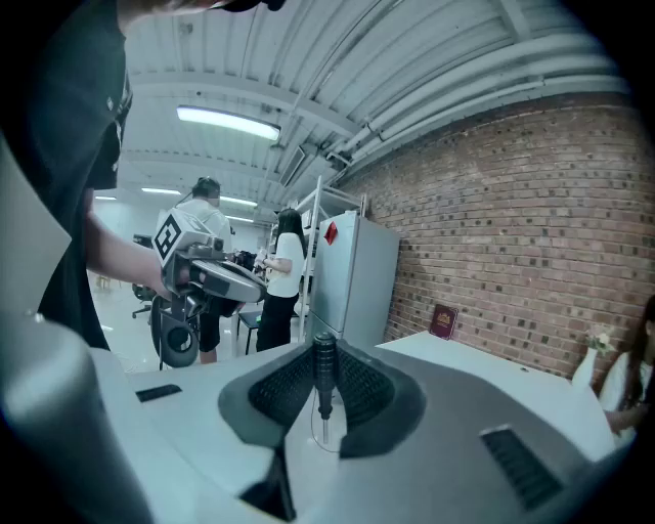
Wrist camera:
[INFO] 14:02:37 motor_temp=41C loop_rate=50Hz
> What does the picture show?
A gripper holds a black-handled screwdriver over a white table in a workshop-like room with a brick wall, a fridge and several people.
> Which is the more faraway one, point (x=403, y=142) or point (x=338, y=271)?
Point (x=403, y=142).
> I want to know how far the slim black-handled screwdriver at pixel (x=323, y=372) is from the camera.
9.9 centimetres.
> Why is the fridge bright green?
The fridge isn't bright green; it looks pale grey or white.
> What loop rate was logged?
The logged loop rate was 50 Hz.
> What's the depth to point (x=272, y=201)?
410.9 centimetres.
> How far away does point (x=339, y=362) sit from the point where this was shot?
9.9 centimetres.
